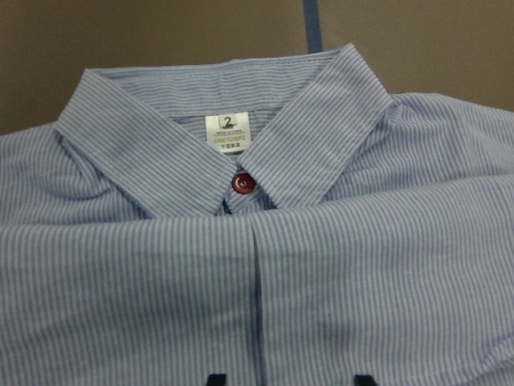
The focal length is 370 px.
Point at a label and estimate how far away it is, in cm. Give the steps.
Location: (227, 130)
Edges: (206, 136), (249, 131)
Apparent size = sqrt((249 - 206)**2 + (136 - 131)**2) = 43 px
Real size ~ 2.5 cm
Depth = focal length * real size / apparent size = 370 * 2.5 / 43 = 21.5 cm
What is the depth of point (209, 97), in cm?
22.2
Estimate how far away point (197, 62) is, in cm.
23.2
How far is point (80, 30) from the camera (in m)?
0.233
